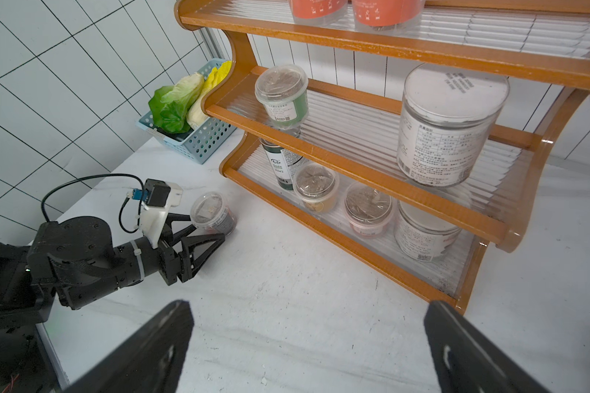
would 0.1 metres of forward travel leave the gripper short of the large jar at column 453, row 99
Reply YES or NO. YES
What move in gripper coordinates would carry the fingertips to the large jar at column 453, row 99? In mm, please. Right 126 millimetres, then up 46 millimetres, then forward 159 millimetres
